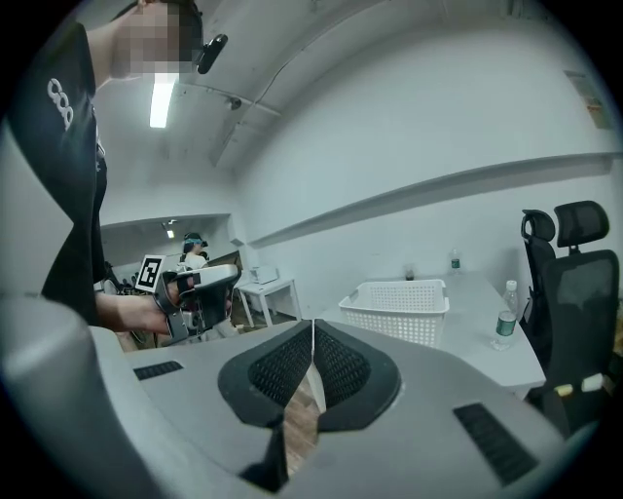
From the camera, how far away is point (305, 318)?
2.179m

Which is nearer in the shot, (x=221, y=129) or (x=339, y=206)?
(x=339, y=206)

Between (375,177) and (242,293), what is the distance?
2.410 metres

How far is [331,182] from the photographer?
1.343 m

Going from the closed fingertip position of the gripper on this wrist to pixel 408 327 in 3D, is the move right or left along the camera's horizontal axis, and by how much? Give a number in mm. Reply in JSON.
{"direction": "right", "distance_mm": 286}

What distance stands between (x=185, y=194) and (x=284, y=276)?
7.369 ft

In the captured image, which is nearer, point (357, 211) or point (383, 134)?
point (383, 134)

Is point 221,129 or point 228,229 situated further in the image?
point 228,229

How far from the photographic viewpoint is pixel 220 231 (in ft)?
12.511

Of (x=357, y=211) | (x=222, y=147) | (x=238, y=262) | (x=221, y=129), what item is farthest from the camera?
(x=238, y=262)

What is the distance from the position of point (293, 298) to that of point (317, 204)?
1.422 meters

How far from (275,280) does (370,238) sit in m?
1.578

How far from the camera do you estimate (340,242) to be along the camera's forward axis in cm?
155.5

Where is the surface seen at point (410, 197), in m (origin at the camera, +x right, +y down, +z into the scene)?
(0.804, -0.423, 1.036)

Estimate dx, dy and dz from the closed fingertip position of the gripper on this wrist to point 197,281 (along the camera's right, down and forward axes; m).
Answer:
(-0.173, -0.003, 0.090)

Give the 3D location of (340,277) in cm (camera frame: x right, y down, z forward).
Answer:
(32.6, 31.4, 163.2)

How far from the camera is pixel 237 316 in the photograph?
9.167 feet

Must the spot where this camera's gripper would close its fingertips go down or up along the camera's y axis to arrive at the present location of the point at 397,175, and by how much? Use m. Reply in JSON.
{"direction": "up", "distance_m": 0.606}

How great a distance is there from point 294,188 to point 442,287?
5.424ft

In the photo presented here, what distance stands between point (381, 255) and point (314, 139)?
4.479 feet

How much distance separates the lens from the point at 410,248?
3.626 feet

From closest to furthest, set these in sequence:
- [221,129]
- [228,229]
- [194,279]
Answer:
[194,279] → [221,129] → [228,229]

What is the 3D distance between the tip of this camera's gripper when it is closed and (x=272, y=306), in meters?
2.950

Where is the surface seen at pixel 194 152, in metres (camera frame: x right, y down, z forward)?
(-2.177, -1.803, 2.028)

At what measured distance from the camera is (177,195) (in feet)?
6.284

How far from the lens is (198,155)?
7.030 ft

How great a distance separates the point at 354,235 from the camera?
1433mm
